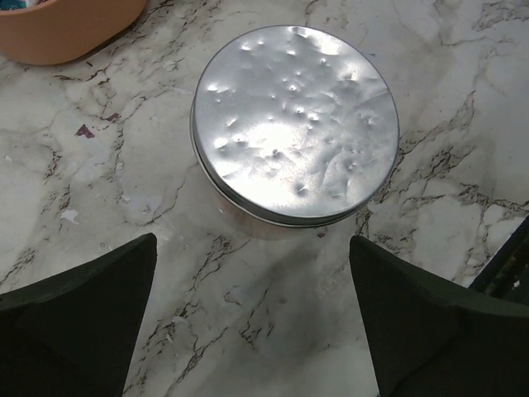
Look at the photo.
Prompt: Edge to edge, how wide is the round silver tin @ (294, 120)?
Response: ~7.9cm

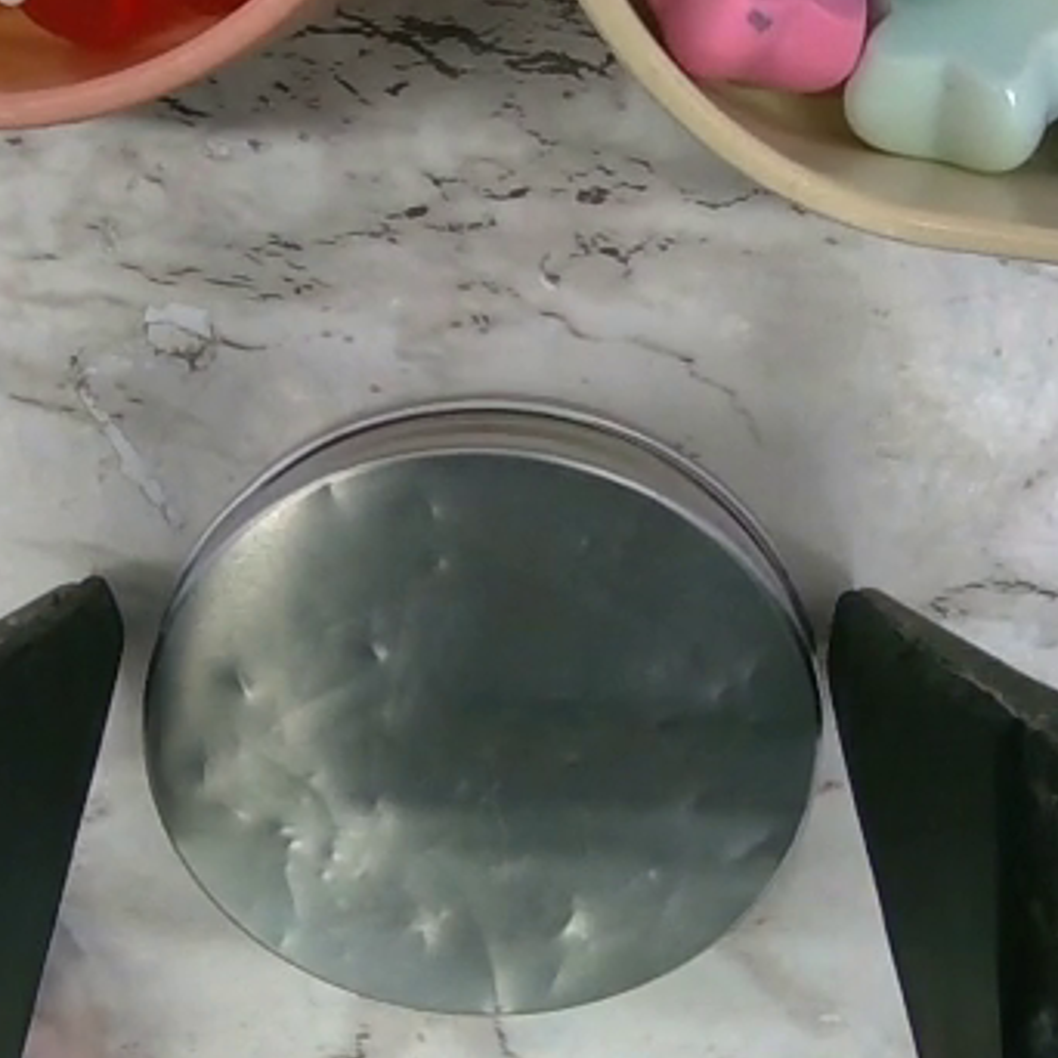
Prompt: Edge to edge, how wide is the metal lid @ (484, 713)?
Response: ~8.0cm

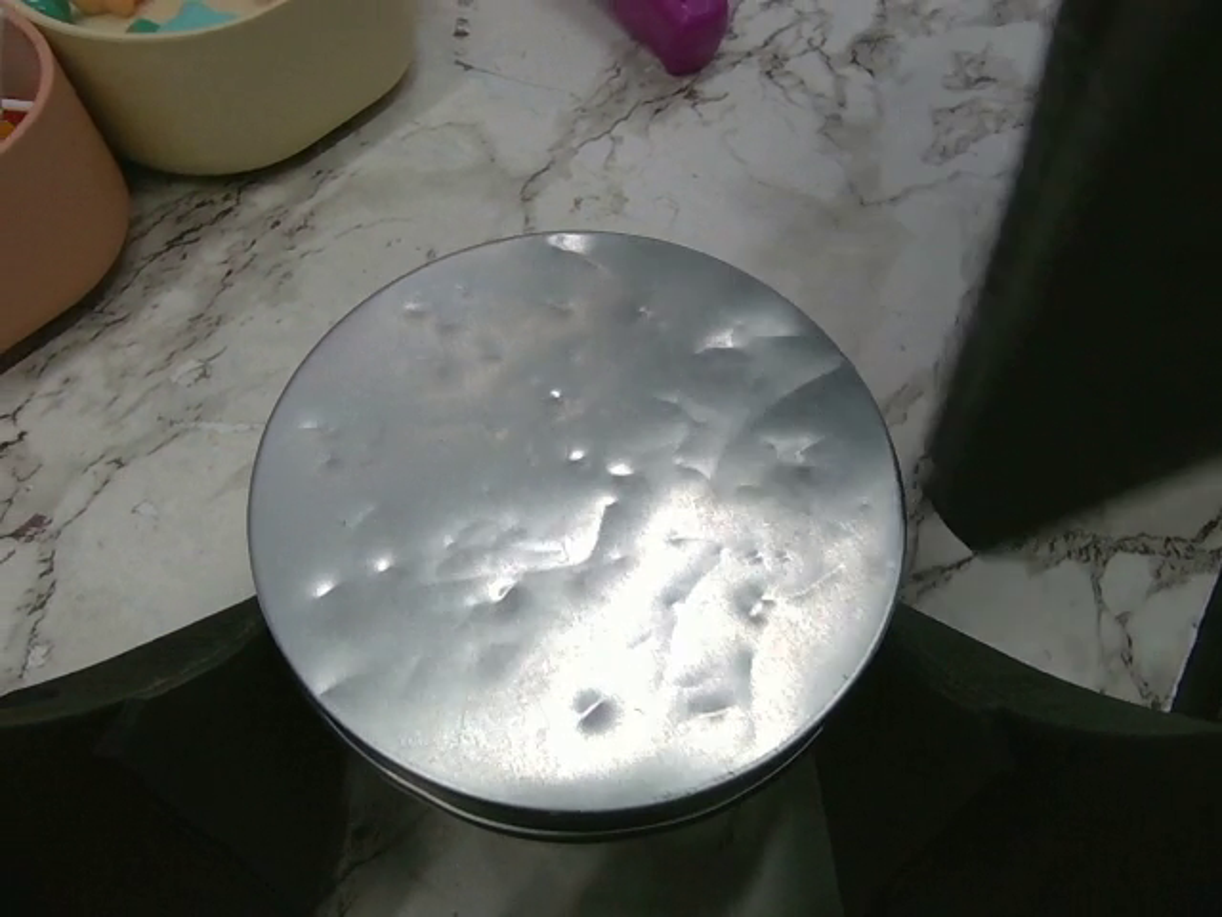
Prompt: Edge to edge, how wide is the round silver lid @ (579, 505)?
Response: ~7.9cm

